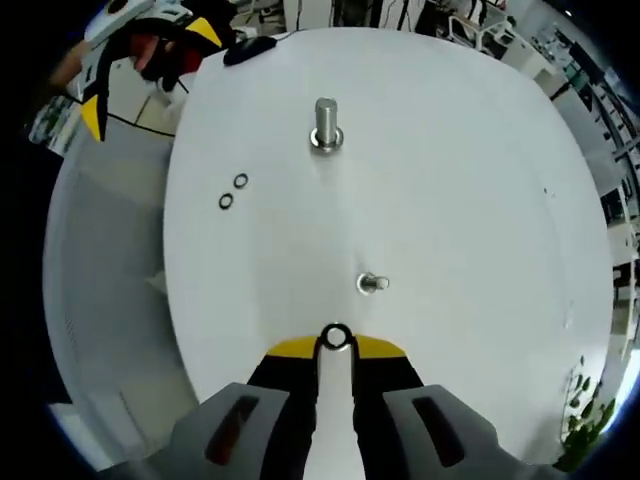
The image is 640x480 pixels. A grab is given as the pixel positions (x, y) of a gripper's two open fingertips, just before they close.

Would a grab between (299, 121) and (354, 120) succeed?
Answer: Yes

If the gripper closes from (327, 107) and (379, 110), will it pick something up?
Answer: No

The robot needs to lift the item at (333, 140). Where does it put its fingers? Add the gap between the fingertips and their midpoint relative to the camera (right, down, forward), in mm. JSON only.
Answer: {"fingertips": [[294, 120], [357, 136]], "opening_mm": 64, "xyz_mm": [-2, -112, 180]}

